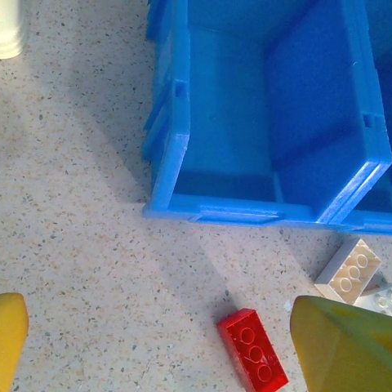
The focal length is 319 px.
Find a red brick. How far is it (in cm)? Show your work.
Position in the image: (252, 351)
Edge pixels: (233, 362), (272, 344)
Span in the image = √((272 − 233)² + (362 − 344)²) = 43 px
Actual span ≈ 3.5 cm
Distance from the camera = focal length × actual span ÷ span in the image = 319 × 3.5 ÷ 43 = 26.0 cm
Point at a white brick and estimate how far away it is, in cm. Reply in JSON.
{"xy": [349, 270], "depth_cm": 30.0}
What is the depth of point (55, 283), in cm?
25.7
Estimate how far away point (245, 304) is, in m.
0.290
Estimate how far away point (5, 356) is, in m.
0.082
